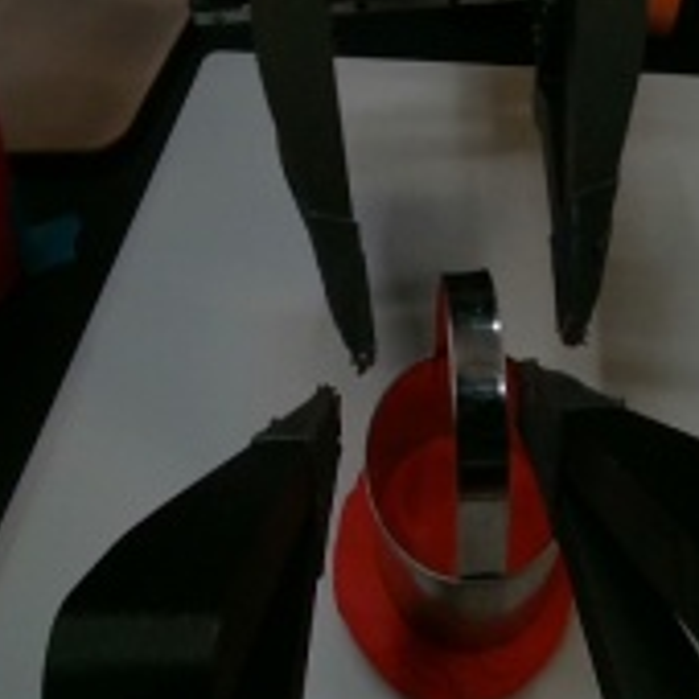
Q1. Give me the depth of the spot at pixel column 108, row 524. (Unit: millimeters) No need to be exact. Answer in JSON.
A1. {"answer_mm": 219}

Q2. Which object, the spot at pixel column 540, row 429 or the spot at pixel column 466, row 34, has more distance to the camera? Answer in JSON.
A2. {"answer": "spot at pixel column 466, row 34"}

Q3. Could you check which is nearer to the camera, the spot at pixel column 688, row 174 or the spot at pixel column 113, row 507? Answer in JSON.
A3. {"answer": "spot at pixel column 113, row 507"}

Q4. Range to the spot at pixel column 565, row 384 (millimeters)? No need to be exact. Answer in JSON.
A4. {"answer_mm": 125}

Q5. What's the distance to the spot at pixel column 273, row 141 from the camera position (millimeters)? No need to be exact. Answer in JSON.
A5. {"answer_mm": 304}

